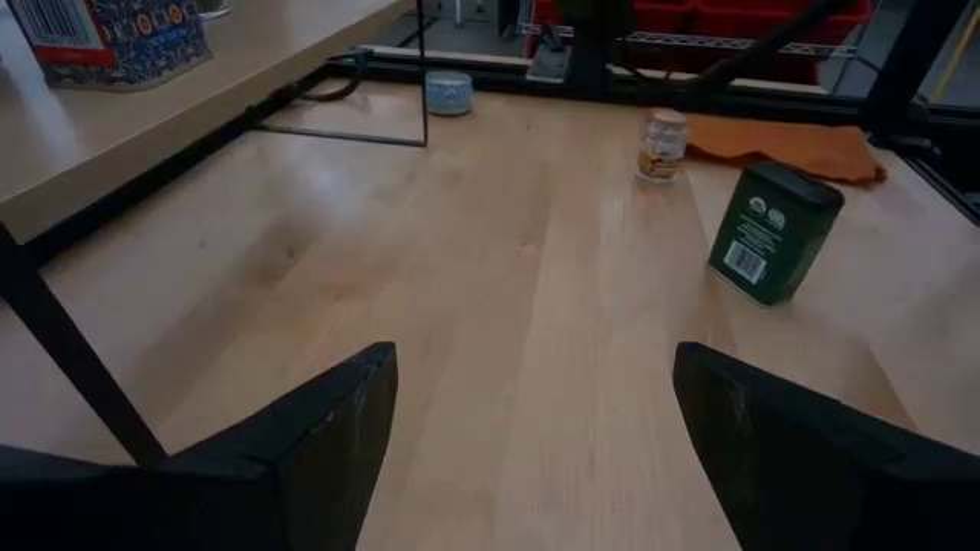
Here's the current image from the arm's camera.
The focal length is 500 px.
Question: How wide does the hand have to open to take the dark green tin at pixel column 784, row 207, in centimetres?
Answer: 6.2 cm

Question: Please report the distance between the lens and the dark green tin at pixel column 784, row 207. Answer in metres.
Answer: 0.311 m

